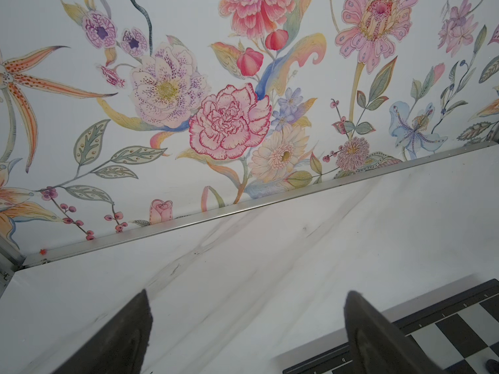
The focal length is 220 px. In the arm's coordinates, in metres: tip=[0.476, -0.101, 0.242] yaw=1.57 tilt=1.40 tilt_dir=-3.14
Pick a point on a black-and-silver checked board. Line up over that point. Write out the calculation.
Black-and-silver checked board: pixel (481, 325)
Going straight down, the gripper lands: below the picture
Gap right in the picture ≈ 0.271 m
Gap up in the picture ≈ 0.067 m
Picture right, in the arm's axes = (cos(yaw), sin(yaw)) = (cos(1.57), sin(1.57)) = (0.001, 1.000)
Picture up, in the arm's axes = (-sin(yaw), cos(yaw)) = (-1.000, 0.001)
Move = gap right × picture right + gap up × picture up = 0.271 × (0.001, 1.000) + 0.067 × (-1.000, 0.001) = (-0.067, 0.271) m
New position = tip + move = (0.476, -0.101) + (-0.067, 0.271) = (0.409, 0.170) m
Length of the move = √((-0.067)² + 0.271²) = 0.279 m
Lined up already (within 0.02 m)? 0.279 ≥ 0.02, so no
